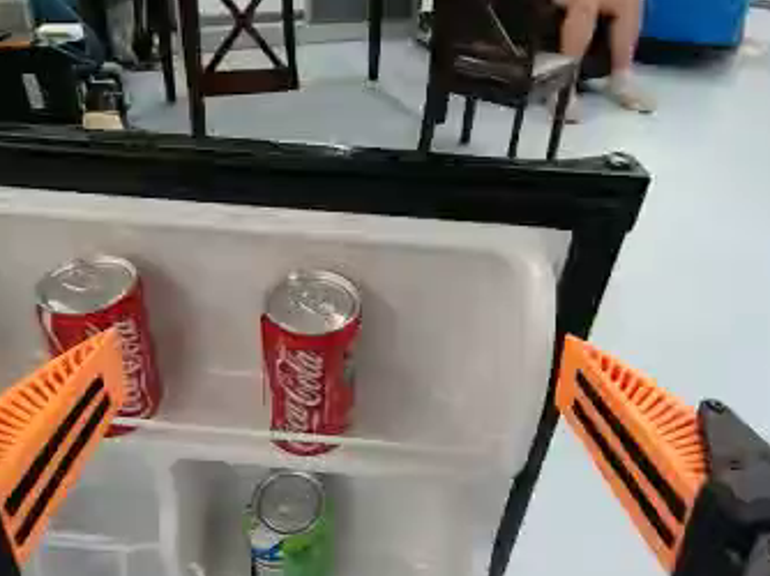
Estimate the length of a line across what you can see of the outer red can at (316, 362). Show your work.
Real size ≈ 4.6 cm
Edges: (263, 362), (349, 362)
Size in pixels = 349 - 263 = 86 px
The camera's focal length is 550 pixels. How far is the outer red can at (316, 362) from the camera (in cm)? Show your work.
Depth = focal length * real size / size in pixels = 550 * 4.6 / 86 = 29.4 cm
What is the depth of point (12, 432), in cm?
12.8
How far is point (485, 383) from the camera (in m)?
0.330
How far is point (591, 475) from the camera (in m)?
1.028
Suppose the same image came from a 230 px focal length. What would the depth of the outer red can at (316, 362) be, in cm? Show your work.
Depth = focal length * real size / size in pixels = 230 * 4.6 / 86 = 12.3 cm
